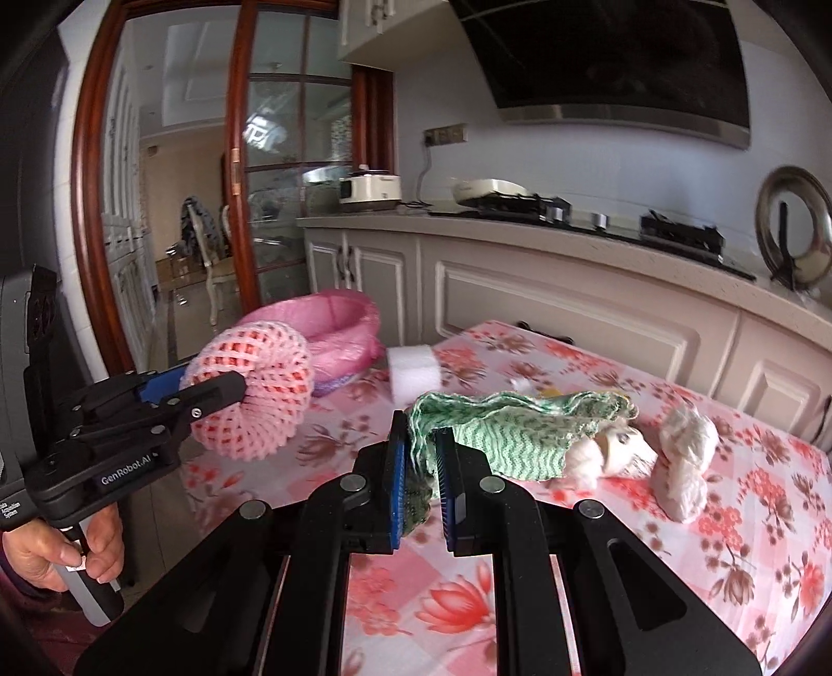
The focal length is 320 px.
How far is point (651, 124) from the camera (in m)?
0.597
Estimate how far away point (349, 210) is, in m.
1.338
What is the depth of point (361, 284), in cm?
108.7
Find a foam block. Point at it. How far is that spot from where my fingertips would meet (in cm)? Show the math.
Where the fingertips would meet: at (421, 432), depth ≈ 12.9 cm
Foam block: at (415, 372), depth ≈ 40.0 cm
Forward = object depth - fingertip depth = 40.0 - 12.9 = 27.1 cm
Right of the fingertips ≈ -0.5 cm
Down from the fingertips ≈ -0.1 cm
Straight-line distance = sqrt(forward^2 + right^2 + down^2) = sqrt(27.1^2 + (-0.5)^2 + (-0.1)^2) = 27.1 cm
